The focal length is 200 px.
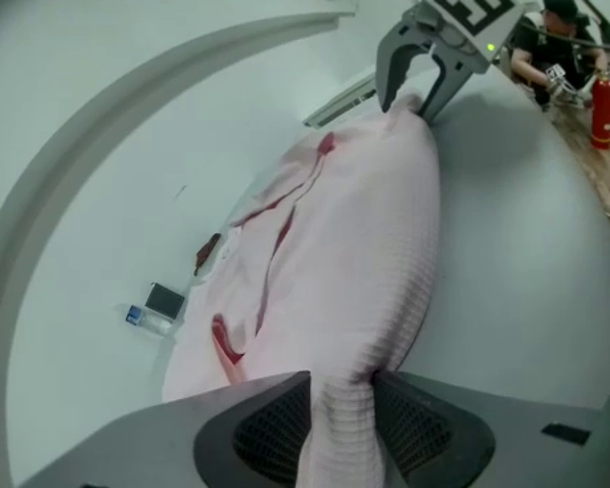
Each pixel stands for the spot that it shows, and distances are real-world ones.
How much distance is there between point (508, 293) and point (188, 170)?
3.340 ft

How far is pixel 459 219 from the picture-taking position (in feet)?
0.36

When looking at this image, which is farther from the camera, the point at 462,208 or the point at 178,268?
the point at 178,268

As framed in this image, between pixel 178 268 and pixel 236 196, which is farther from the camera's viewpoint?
pixel 236 196

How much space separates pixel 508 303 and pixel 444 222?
0.07 metres

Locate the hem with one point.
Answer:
[346, 259]

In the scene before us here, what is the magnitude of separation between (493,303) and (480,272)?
2.0cm

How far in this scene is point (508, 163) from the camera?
104 millimetres

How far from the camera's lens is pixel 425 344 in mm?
78

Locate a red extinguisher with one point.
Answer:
(601, 109)

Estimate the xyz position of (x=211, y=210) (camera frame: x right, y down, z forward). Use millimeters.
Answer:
(-408, -154, 867)

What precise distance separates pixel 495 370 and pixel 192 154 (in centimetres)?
107.0

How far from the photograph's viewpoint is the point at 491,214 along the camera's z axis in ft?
0.32

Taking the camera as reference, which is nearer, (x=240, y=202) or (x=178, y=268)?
(x=178, y=268)

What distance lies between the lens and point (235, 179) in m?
0.95

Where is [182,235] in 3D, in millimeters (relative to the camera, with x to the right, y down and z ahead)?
(-498, -46, 779)

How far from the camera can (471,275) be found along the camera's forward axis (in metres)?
0.09

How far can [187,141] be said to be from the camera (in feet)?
2.69

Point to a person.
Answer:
(554,45)

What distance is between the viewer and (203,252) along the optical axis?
0.74 metres
